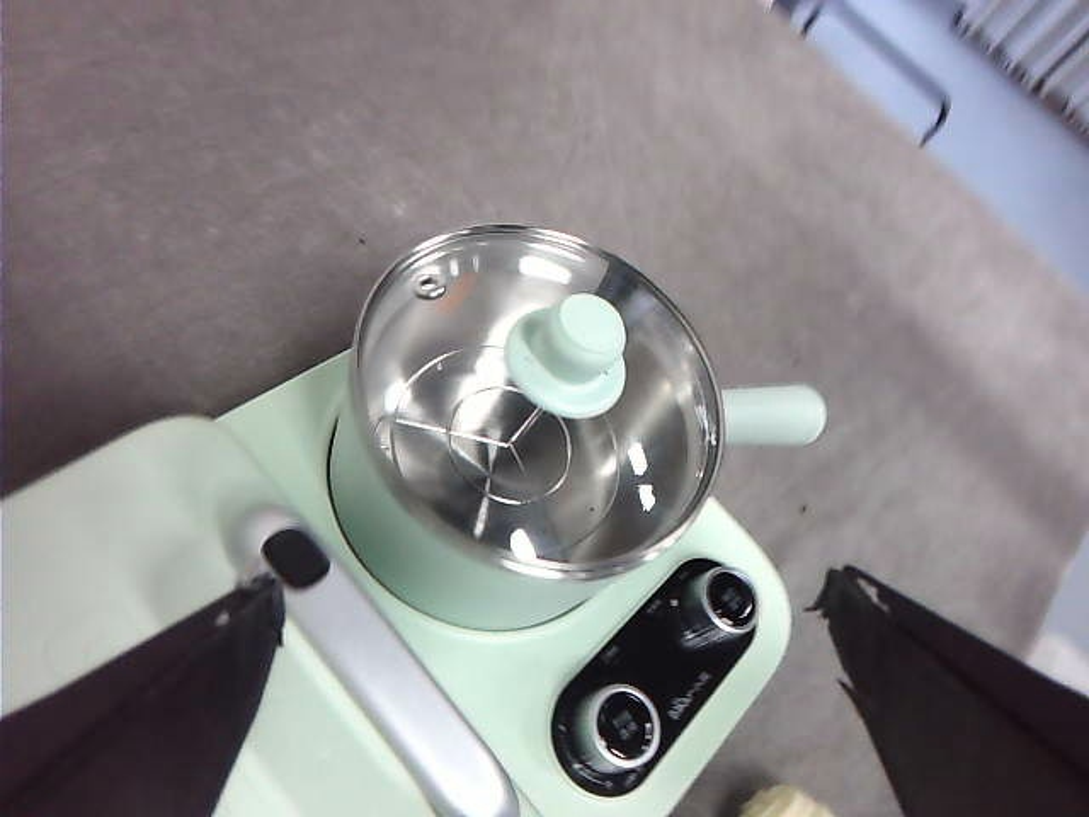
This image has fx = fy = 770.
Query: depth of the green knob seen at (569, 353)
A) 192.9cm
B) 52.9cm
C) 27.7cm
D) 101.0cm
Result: C
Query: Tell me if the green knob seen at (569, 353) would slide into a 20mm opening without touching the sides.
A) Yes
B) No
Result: B
